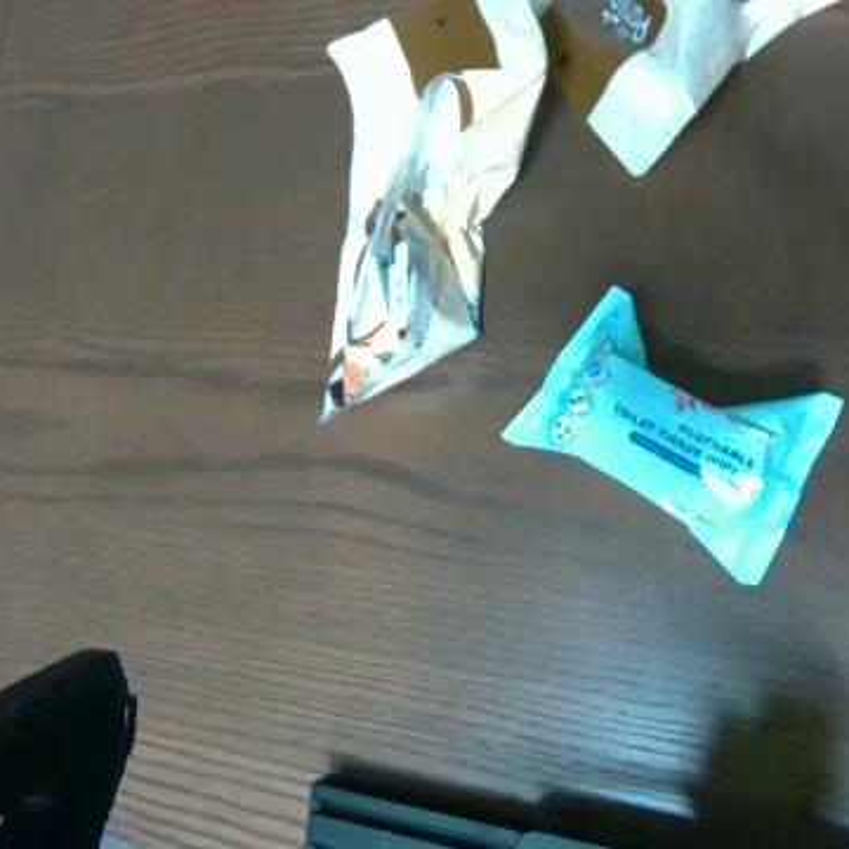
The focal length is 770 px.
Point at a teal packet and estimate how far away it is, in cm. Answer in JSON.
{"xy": [718, 461], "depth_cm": 30.8}
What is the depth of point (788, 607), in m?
0.331
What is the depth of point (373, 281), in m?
0.374
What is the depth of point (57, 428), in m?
0.474
